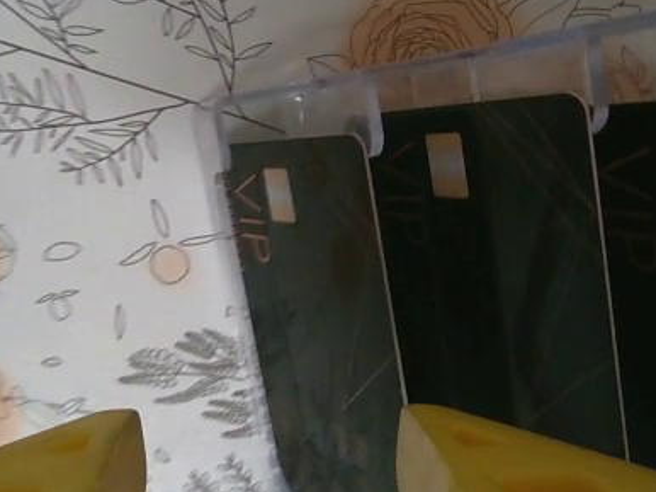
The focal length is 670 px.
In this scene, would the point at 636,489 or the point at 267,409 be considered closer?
the point at 636,489

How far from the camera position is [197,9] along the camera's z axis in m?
0.146

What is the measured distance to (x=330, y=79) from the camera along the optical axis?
0.505ft

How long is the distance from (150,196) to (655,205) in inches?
4.08

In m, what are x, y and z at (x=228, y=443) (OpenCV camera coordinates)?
(-0.025, 0.049, 0.169)

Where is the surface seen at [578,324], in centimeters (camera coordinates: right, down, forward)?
(3.5, 1.1, 9.9)

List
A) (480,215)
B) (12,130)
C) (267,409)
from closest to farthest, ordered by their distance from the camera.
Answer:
1. (480,215)
2. (12,130)
3. (267,409)

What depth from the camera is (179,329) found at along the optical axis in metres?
0.161

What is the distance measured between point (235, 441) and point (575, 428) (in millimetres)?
91

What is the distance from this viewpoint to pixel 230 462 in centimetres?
17.0

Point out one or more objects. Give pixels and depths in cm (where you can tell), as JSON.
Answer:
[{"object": "clear slotted tray", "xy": [480, 67]}, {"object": "credit cards", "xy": [498, 271], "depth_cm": 10.8}]

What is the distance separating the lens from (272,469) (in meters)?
0.172

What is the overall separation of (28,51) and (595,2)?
0.134 metres

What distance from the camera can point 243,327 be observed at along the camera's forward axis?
0.164 metres

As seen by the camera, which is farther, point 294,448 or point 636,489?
point 294,448

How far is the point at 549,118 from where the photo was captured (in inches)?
3.72

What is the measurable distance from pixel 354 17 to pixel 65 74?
68mm

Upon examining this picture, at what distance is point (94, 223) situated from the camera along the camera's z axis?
153 millimetres
